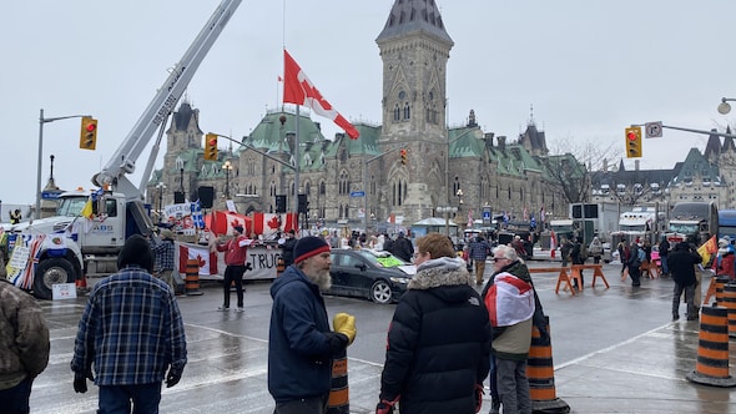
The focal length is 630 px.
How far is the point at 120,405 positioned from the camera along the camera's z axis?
450 centimetres

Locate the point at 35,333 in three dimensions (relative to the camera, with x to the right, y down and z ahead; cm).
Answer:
(-230, 88, 439)

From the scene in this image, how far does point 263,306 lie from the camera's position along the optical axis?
625 inches

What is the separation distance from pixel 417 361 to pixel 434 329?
0.23 metres

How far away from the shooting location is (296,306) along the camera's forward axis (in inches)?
160

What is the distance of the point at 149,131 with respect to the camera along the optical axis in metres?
20.7

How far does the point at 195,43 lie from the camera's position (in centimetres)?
2141

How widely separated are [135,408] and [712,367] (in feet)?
24.5

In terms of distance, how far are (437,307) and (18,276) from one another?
15.2m

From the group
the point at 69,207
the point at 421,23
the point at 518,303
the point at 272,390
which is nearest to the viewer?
the point at 272,390

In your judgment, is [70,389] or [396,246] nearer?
[70,389]

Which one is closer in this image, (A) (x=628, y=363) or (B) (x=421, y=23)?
(A) (x=628, y=363)

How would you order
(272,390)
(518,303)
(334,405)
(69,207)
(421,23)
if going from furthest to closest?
(421,23), (69,207), (518,303), (334,405), (272,390)

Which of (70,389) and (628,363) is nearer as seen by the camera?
(70,389)

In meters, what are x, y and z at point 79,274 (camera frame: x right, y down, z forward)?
(-7.92, 1.86, 17.38)

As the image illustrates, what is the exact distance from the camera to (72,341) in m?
10.8

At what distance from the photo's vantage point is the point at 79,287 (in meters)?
17.6

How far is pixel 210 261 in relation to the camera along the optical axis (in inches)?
829

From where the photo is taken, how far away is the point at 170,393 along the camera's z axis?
7.70m

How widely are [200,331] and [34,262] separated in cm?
695

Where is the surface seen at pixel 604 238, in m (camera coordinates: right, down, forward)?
(18.15, 2.44, 48.79)

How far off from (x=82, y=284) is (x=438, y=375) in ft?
52.5

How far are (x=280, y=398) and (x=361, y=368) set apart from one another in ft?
17.1
